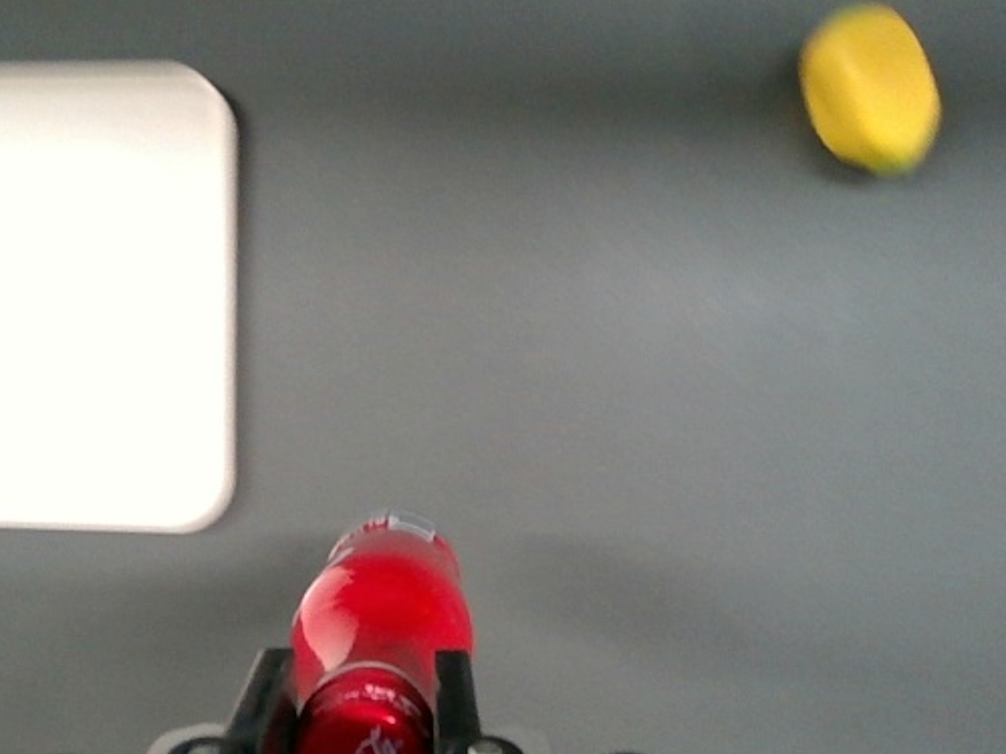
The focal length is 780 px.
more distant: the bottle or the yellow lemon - The yellow lemon
